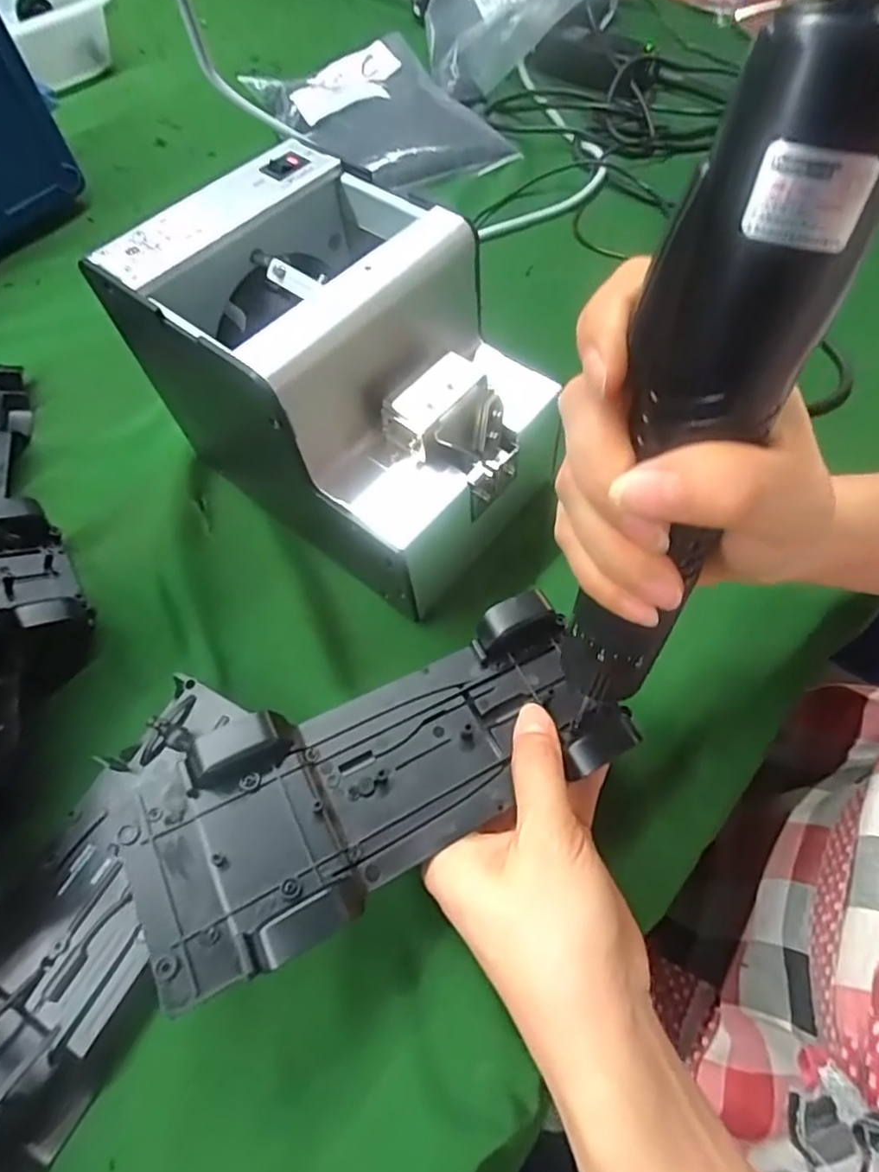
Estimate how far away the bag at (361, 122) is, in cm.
57.5
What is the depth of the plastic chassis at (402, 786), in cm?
24.1
